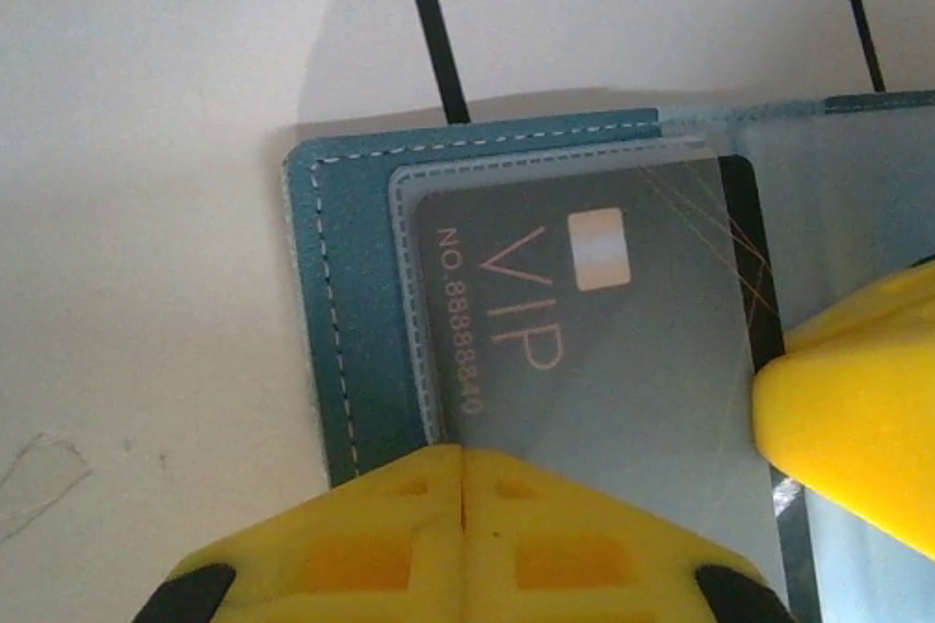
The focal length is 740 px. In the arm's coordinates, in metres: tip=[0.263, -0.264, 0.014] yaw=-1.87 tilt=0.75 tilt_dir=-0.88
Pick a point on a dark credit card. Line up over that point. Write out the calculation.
Dark credit card: pixel (595, 330)
Going straight down, the gripper lands at: (428, 479)
Error right in the picture ≈ 0.021 m
Error up in the picture ≈ 0.020 m
Picture right, in the arm's axes = (cos(yaw), sin(yaw)) = (cos(-1.87), sin(-1.87)) = (-0.295, -0.956)
Picture up, in the arm's axes = (-sin(yaw), cos(yaw)) = (0.956, -0.295)
Move = error right × picture right + error up × picture up = 0.021 × (-0.295, -0.956) + 0.020 × (0.956, -0.295) = (0.013, -0.026) m
Goal = tip + move = (0.263, -0.264) + (0.013, -0.026) = (0.276, -0.290) m
Distance to move = √(0.013² + (-0.026)²) = 0.029 m
Already lined up (within 0.02 m)? 0.029 ≥ 0.02, so no
